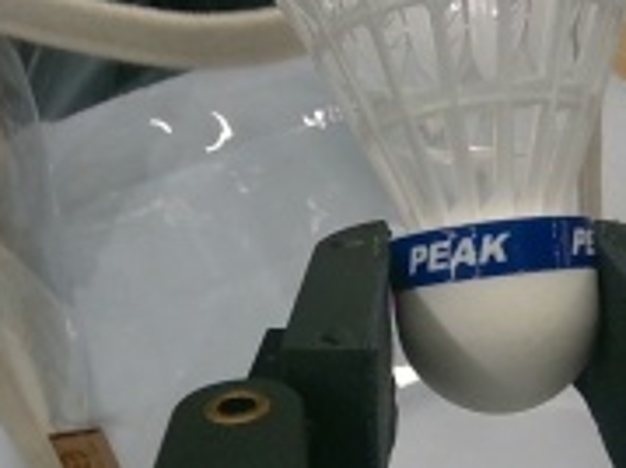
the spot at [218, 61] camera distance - 146 mm
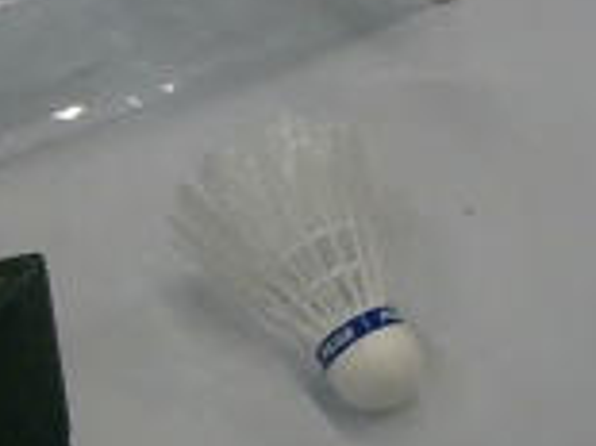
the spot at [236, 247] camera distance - 236 mm
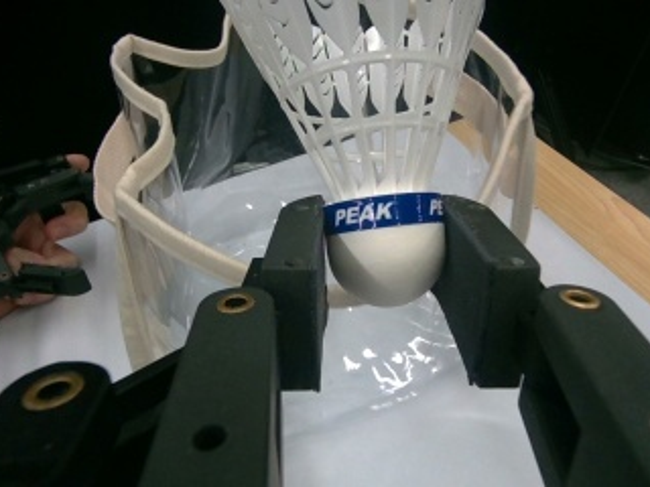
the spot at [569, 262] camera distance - 368 mm
